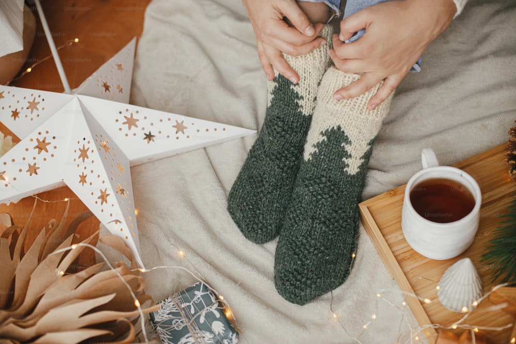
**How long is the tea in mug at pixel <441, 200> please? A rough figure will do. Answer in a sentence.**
The true length of the tea in mug at pixel <441, 200>, not its pixel size, is 7 cm.

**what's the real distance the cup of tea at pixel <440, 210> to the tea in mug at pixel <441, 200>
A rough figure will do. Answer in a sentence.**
Taking depth into account, the cup of tea at pixel <440, 210> and the tea in mug at pixel <441, 200> are 1 cm apart.

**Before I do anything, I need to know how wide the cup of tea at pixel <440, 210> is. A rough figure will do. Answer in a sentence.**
The width across the cup of tea at pixel <440, 210> works out to 9 cm.

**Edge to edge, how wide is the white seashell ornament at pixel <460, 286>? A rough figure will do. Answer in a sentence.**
For the white seashell ornament at pixel <460, 286>, the width is 5 cm.

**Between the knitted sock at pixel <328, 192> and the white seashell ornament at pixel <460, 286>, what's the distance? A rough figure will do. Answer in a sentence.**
The estimated distance from the white seashell ornament at pixel <460, 286> to the knitted sock at pixel <328, 192> is 20 cm.

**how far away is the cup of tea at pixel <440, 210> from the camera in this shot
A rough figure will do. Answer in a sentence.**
The estimated depth of the cup of tea at pixel <440, 210> from the camera is 75 cm.

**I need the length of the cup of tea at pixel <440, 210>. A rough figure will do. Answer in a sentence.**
Judging from the image, the cup of tea at pixel <440, 210> is about 13 cm long.

